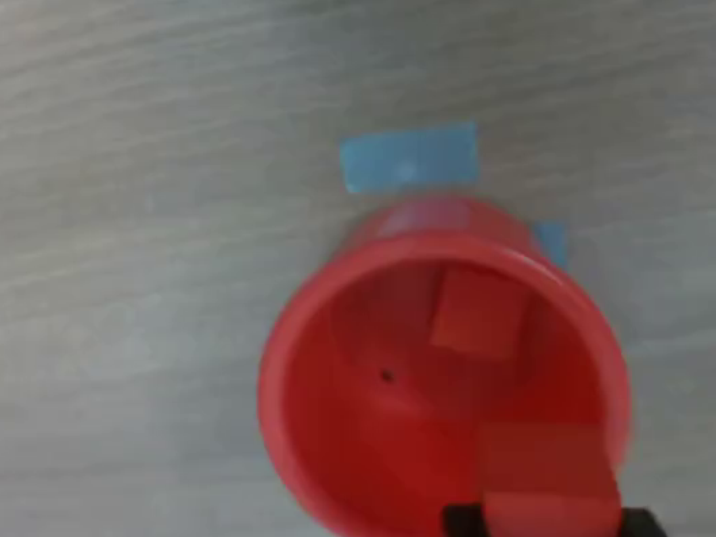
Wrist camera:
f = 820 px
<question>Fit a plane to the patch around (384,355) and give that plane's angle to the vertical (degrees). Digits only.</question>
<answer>82</answer>
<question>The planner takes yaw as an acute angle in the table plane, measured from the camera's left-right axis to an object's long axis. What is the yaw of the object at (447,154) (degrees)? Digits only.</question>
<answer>7</answer>
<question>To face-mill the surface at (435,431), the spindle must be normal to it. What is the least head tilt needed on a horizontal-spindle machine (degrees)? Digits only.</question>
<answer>9</answer>
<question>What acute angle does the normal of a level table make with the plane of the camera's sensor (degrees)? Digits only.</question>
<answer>70</answer>
